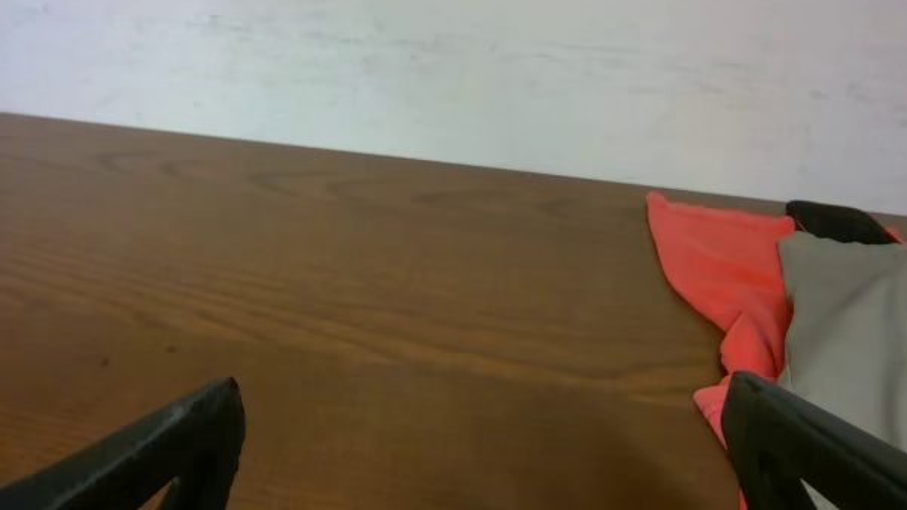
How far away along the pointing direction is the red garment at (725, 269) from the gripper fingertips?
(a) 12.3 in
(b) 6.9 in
(a) 12.3 in
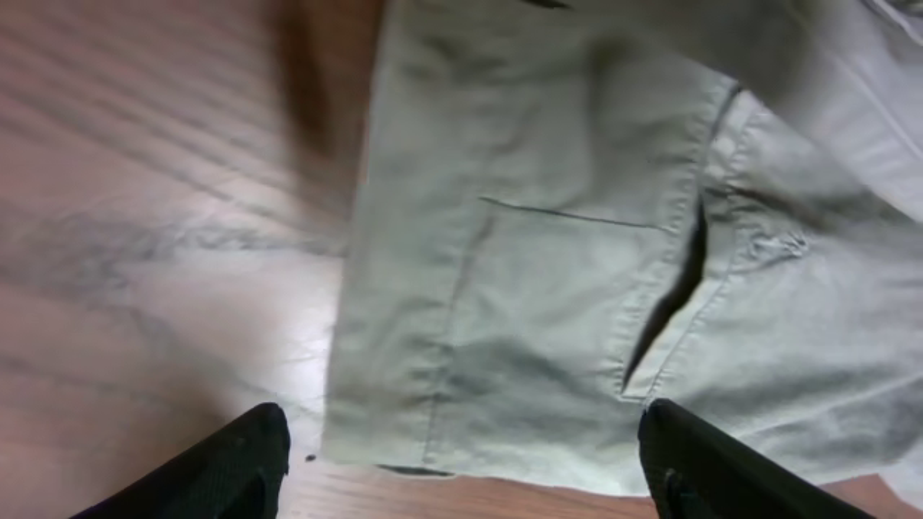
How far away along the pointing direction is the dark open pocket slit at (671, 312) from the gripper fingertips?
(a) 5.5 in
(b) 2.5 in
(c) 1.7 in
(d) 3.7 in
(d) 3.7 in
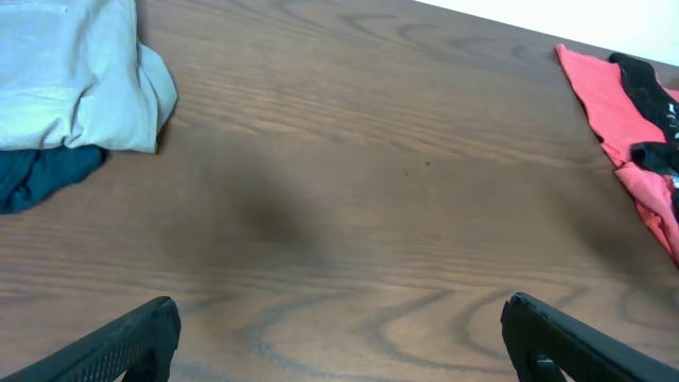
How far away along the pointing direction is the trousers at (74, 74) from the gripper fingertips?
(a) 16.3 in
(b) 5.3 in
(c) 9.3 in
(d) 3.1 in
(c) 9.3 in
